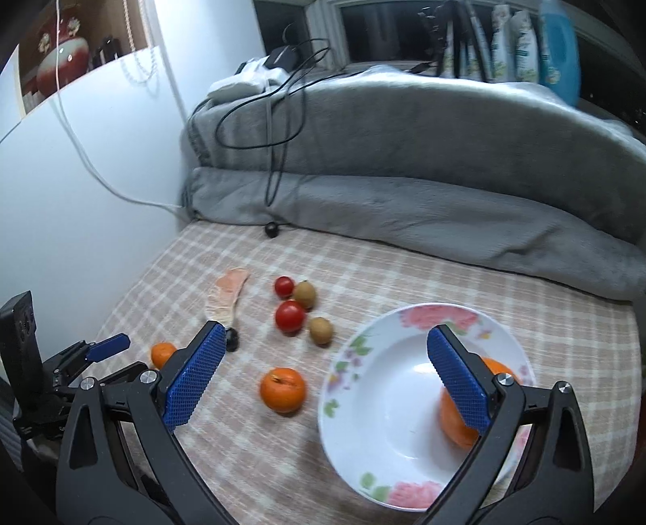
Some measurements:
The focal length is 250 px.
Along the viewing direction, how far away is the point at (x=178, y=365) (inches)? Just the number.
2.8
Along the viewing direction, how far away is the point at (x=420, y=434) (inches)? Just the number.
5.9
Along the viewing direction, how far away is the point at (x=139, y=273) (inches)? Just the number.
15.3
Along the viewing direction, how far away is the point at (x=416, y=53) (inches)? Just the number.
27.5
Along the viewing direction, how far away is the point at (x=311, y=150) (inches)? Just the number.
13.3
Along the viewing direction, how far away is the point at (x=479, y=185) (inches)? Just the number.
10.0
Guess how far the point at (x=246, y=97) is from the lens. Answer in inches. Just the number.
14.1
